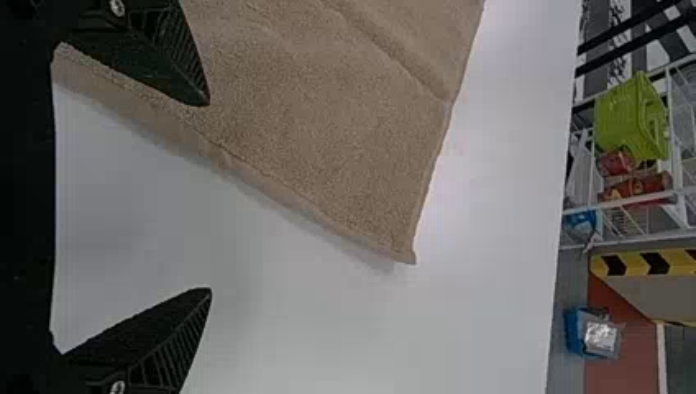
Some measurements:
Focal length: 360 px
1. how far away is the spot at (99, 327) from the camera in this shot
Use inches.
7.4
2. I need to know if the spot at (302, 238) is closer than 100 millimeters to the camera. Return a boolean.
false
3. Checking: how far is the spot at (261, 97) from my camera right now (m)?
0.270
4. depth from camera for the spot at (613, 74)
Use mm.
3021
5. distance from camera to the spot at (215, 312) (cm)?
22.0
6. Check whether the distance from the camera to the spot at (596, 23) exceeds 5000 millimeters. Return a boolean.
false
